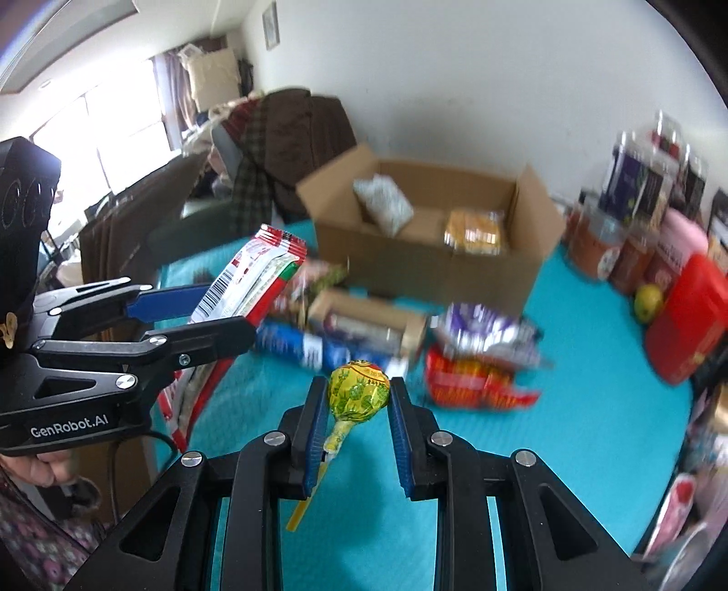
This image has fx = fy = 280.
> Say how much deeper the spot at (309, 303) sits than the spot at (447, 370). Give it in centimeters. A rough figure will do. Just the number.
5
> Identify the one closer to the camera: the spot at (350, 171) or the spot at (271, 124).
spot at (350, 171)
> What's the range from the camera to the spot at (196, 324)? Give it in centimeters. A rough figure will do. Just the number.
11
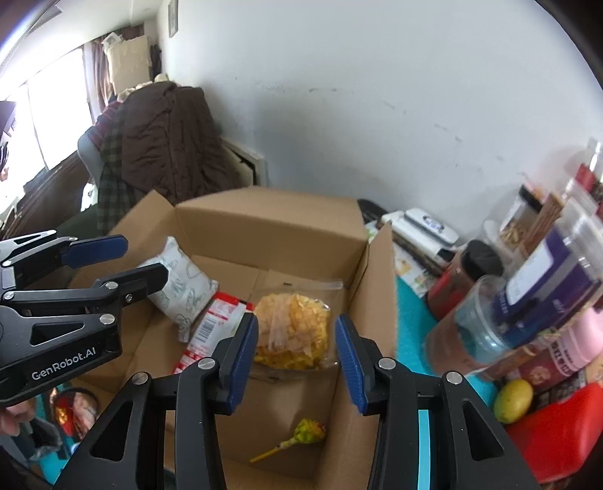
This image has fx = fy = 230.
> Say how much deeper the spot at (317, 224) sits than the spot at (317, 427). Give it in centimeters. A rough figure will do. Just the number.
8
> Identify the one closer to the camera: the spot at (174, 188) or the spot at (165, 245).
spot at (165, 245)
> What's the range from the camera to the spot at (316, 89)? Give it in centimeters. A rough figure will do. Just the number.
42
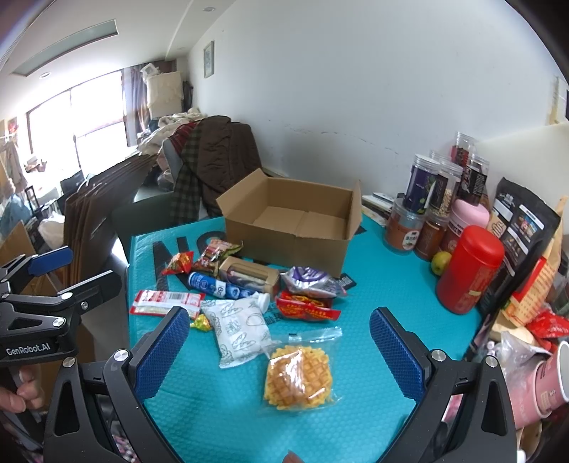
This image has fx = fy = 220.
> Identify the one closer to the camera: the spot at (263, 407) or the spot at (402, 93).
spot at (263, 407)
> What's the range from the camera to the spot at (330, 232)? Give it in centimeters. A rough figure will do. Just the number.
52
